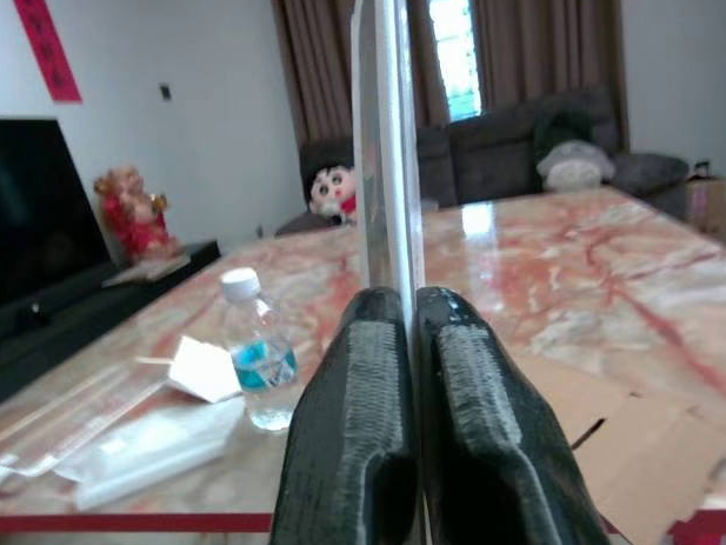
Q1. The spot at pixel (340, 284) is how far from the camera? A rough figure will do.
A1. approx. 71 centimeters

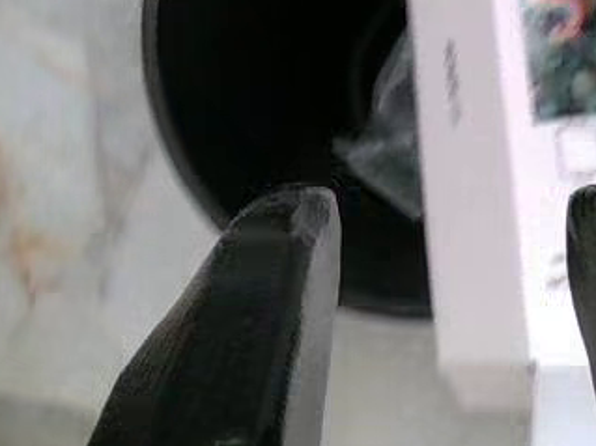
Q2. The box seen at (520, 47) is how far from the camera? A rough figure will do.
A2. approx. 31 centimeters

